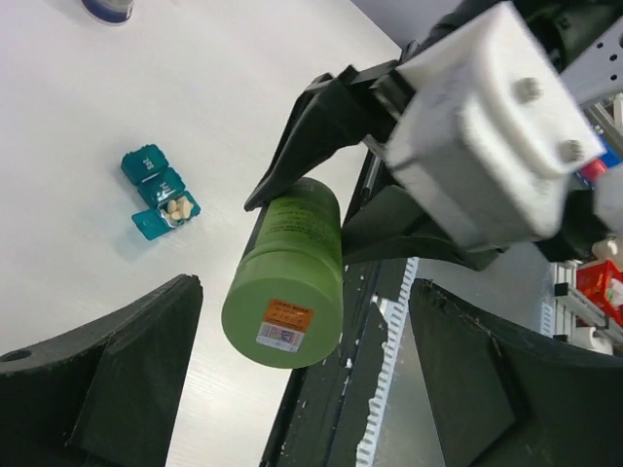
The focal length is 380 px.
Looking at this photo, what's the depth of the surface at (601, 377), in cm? 5
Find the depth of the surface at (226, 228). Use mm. 437
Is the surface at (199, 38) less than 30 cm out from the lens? no
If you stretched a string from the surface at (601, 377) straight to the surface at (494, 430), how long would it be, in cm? 4
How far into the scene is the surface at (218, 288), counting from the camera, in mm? 415
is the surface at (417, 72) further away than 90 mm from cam yes
